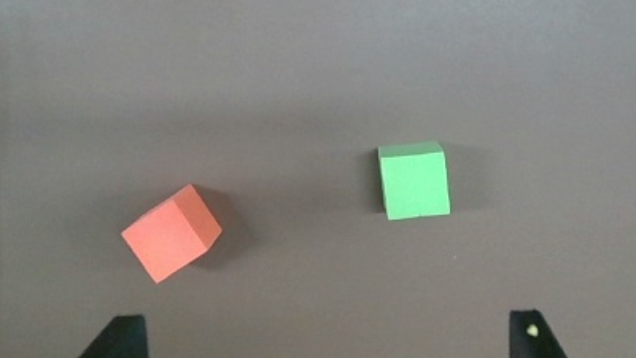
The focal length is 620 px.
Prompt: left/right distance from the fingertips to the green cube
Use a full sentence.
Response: In the left-right direction, the green cube is displaced from the claw by 2.2 inches right.

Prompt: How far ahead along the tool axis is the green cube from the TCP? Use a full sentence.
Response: For the fingertips to be even with the green cube, the arm must advance 15.6 inches.

